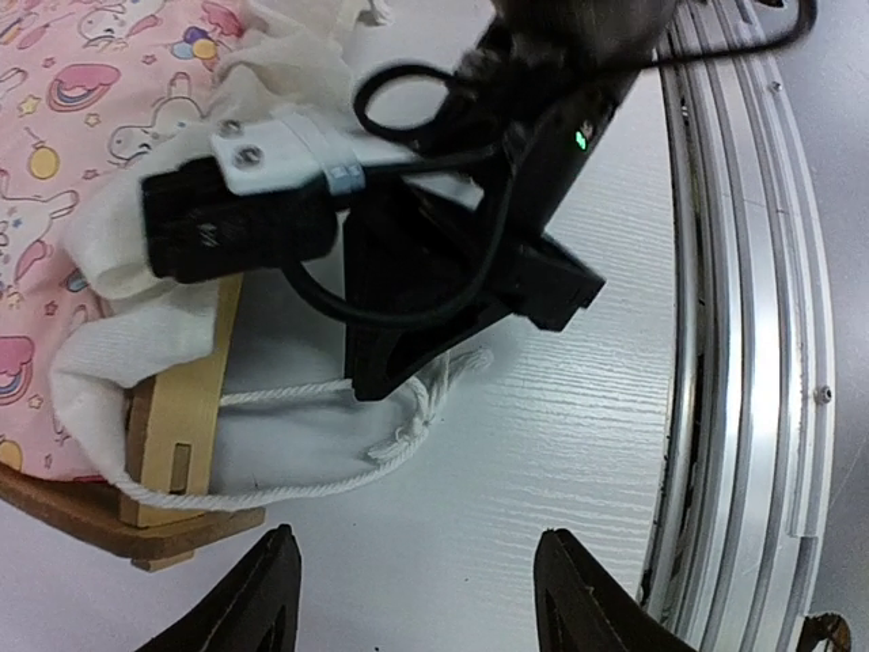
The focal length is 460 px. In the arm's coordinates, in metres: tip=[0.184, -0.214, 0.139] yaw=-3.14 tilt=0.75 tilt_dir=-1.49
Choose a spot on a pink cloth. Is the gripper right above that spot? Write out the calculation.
Pink cloth: at (103, 78)
Spot straight below the gripper: (441, 501)
Gap right in the image ≈ -0.141 m
Gap up in the image ≈ 0.169 m
Image right, in the arm's axes = (cos(yaw), sin(yaw)) = (cos(-3.14), sin(-3.14)) = (-1.000, -0.002)
Image up, in the arm's axes = (-sin(yaw), cos(yaw)) = (0.002, -1.000)
Move = gap right · image right + gap up · image up = -0.141 · (-1.000, -0.002) + 0.169 · (0.002, -1.000) = (0.141, -0.169) m
Goal = tip + move = (0.184, -0.214) + (0.141, -0.169) = (0.325, -0.383) m
Length of the move = √(0.141² + (-0.169)²) = 0.220 m
Lined up (within 0.02 m)? 0.220 ≥ 0.02, so no
